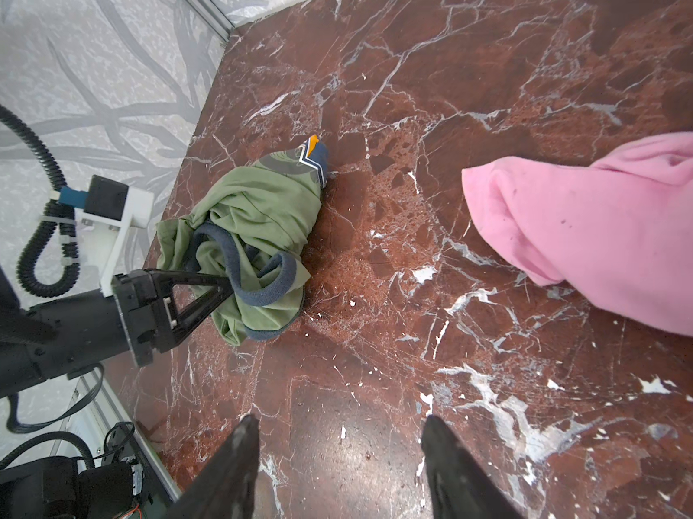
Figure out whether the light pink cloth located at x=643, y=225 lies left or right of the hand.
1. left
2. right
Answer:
2
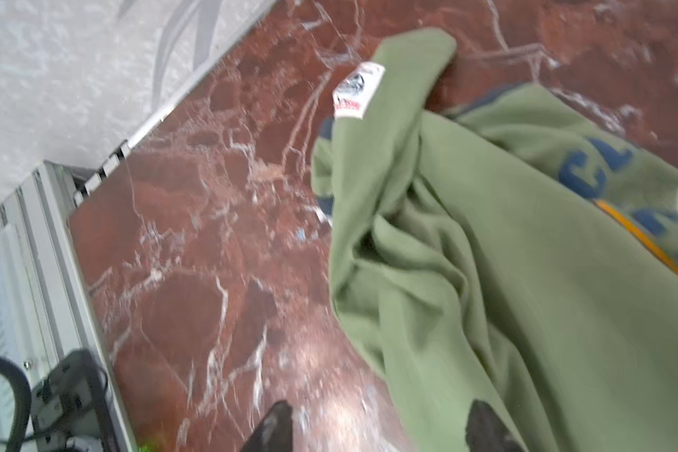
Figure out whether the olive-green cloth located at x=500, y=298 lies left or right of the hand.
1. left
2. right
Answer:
2
